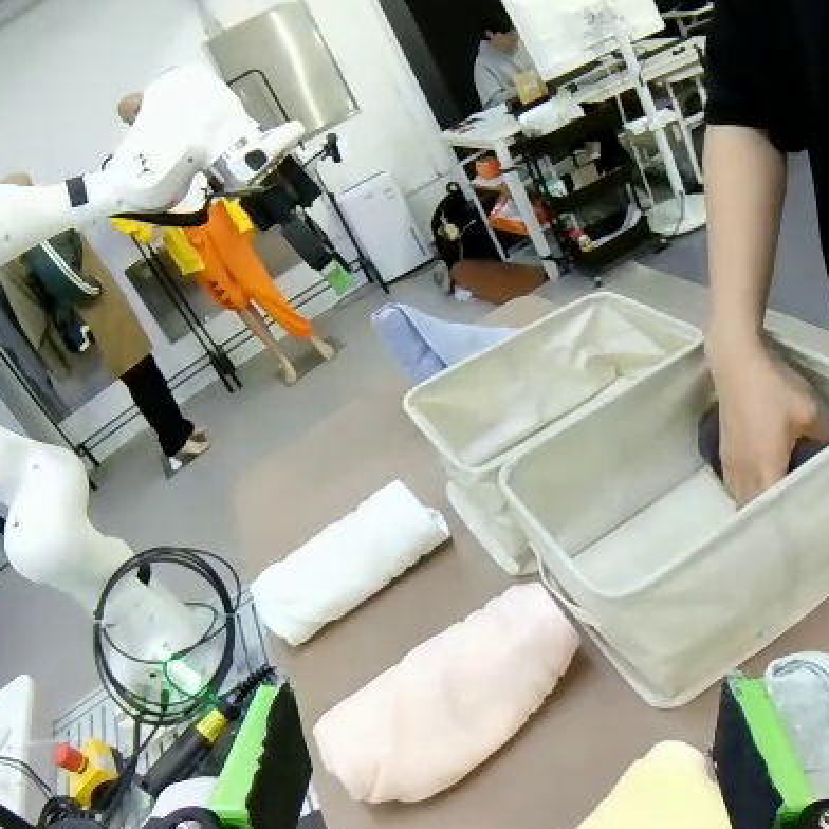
How big is the white towel at 369,548 along its longest side?
About 20.9 centimetres
Width across the pink towel at 428,720, please.
About 10.6 centimetres
How wide must the gripper open to fit around the white towel at 369,548?
About 8.8 centimetres
Which is farther from the spot the photo was taken from, the white towel at 369,548 or the pink towel at 428,720?
The white towel
